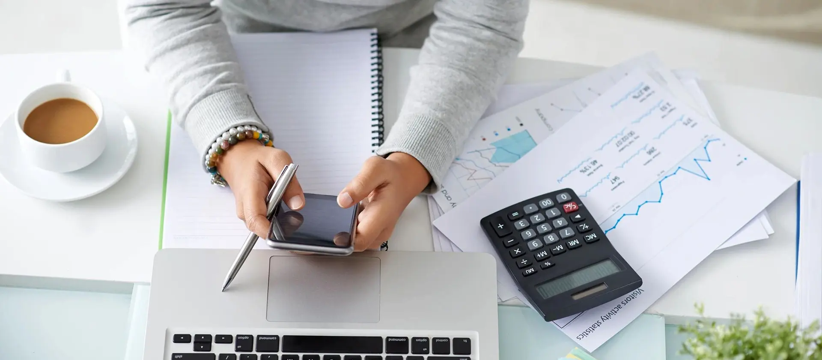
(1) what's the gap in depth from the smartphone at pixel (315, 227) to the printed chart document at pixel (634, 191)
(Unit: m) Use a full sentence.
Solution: How much farther the printed chart document at pixel (634, 191) is than the smartphone at pixel (315, 227) from the camera: 0.125 m.
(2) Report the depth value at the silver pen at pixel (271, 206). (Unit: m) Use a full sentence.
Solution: The depth of the silver pen at pixel (271, 206) is 0.789 m.
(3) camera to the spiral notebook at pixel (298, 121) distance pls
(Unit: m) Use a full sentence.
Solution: From where the picture was taken, the spiral notebook at pixel (298, 121) is about 0.923 m away.
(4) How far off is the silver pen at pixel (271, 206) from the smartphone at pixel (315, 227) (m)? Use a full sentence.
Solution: Between the smartphone at pixel (315, 227) and the silver pen at pixel (271, 206), the distance is 0.044 m.
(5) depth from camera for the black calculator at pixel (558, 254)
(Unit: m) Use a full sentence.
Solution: In camera coordinates, the black calculator at pixel (558, 254) has a depth of 0.848 m.
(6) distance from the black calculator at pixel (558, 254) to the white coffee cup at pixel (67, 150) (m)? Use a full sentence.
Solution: The actual distance between the black calculator at pixel (558, 254) and the white coffee cup at pixel (67, 150) is close to 0.464 m.
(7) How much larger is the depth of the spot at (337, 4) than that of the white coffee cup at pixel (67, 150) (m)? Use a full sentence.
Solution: Relative to the white coffee cup at pixel (67, 150), the spot at (337, 4) is further back by 0.177 m.
